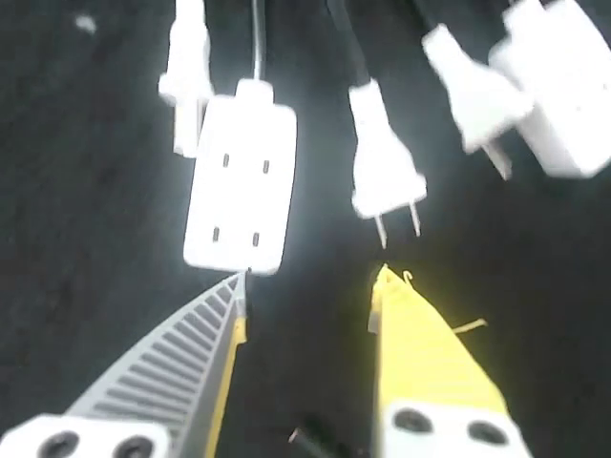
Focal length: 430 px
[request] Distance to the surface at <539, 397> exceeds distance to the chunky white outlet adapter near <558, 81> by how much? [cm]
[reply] about 3.2 cm
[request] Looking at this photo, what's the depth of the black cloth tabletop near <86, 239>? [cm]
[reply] about 13.8 cm
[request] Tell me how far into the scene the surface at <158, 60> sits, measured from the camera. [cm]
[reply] about 13.3 cm
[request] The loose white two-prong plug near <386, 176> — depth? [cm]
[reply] about 13.2 cm
